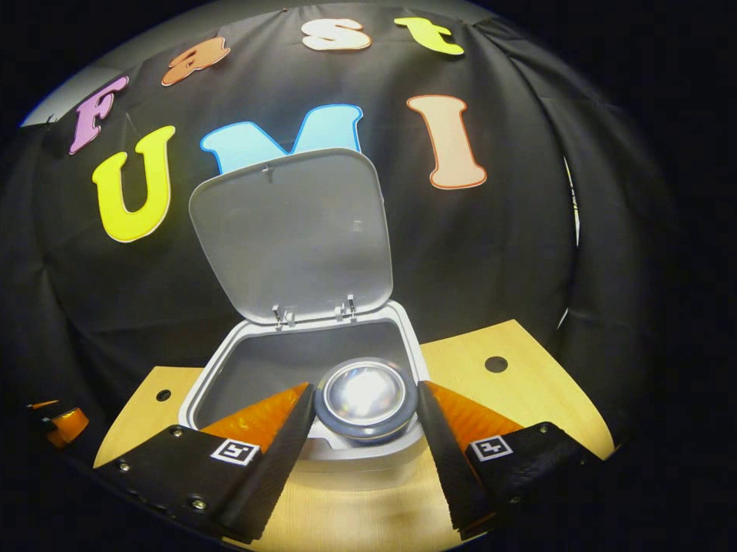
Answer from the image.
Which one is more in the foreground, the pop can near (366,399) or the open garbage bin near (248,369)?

the pop can

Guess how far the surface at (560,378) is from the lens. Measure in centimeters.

36.5 cm

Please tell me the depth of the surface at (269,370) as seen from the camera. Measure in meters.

0.290 m

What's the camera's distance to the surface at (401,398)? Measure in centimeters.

11.8 cm

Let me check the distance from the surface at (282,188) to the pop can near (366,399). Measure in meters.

0.203 m

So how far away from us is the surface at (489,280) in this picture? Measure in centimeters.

62.0 cm

